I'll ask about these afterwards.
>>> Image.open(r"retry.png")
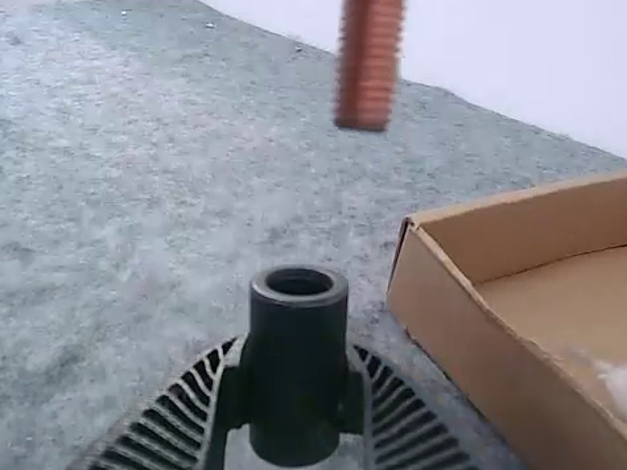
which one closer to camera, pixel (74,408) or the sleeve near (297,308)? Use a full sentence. Between pixel (74,408) and the sleeve near (297,308), the one closer to the camera is the sleeve near (297,308).
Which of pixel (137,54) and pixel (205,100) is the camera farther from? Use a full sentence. As for pixel (137,54) and pixel (205,100), the farther away is pixel (137,54).
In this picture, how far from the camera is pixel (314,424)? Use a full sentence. The camera is separated from pixel (314,424) by 119 mm.
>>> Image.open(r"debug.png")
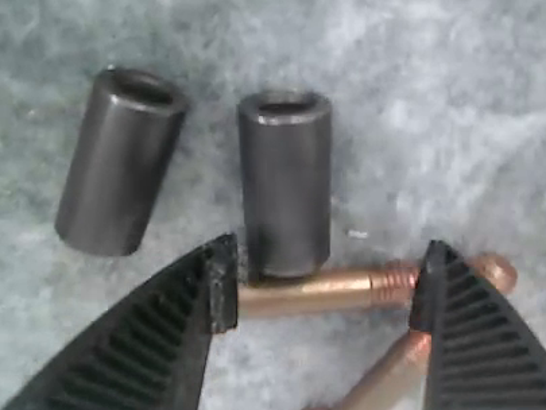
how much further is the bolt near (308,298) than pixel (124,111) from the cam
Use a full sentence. The additional distance from the camera to the bolt near (308,298), beyond pixel (124,111), is 28 mm.
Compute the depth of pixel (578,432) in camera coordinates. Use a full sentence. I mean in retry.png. From the lens, pixel (578,432) is about 166 mm away.
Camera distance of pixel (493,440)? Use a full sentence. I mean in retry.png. In camera coordinates, pixel (493,440) has a depth of 194 mm.
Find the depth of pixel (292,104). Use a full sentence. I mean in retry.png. In camera coordinates, pixel (292,104) has a depth of 460 mm.
